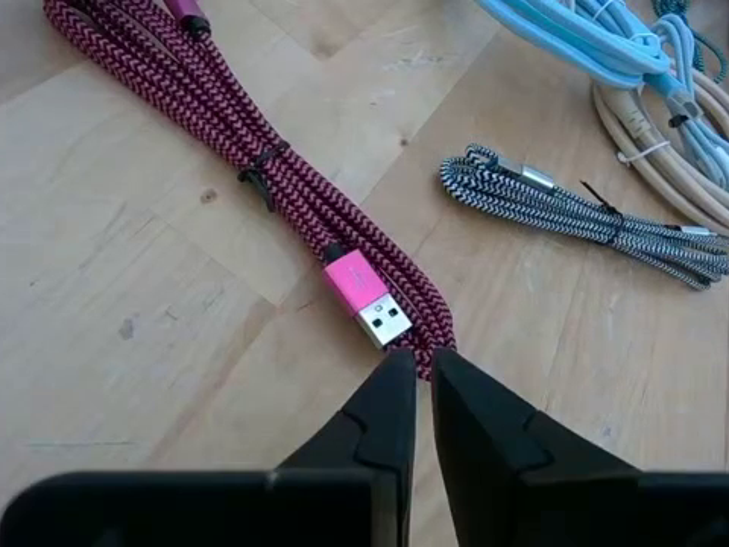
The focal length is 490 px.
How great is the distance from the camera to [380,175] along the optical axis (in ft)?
0.610

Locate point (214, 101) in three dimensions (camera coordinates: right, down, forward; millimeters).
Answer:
(-48, -56, 159)

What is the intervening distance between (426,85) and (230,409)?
163 mm

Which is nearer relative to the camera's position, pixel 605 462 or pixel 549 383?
pixel 605 462

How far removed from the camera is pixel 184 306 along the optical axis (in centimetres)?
13.5

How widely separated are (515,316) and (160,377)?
12.5cm

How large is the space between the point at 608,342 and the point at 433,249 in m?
0.088

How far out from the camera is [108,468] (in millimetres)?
113

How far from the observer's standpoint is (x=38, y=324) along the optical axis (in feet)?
0.388

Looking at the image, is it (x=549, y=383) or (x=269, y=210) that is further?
(x=549, y=383)

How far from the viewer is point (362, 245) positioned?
159 mm

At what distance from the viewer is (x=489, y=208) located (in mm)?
194

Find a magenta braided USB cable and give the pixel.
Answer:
(283, 190)

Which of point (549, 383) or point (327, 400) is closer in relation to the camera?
point (327, 400)

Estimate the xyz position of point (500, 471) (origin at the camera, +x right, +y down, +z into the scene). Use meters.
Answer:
(0.018, 0.026, 0.063)

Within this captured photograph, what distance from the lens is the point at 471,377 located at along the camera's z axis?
8.8 cm

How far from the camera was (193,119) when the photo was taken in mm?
157

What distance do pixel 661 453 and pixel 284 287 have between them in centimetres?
16.2
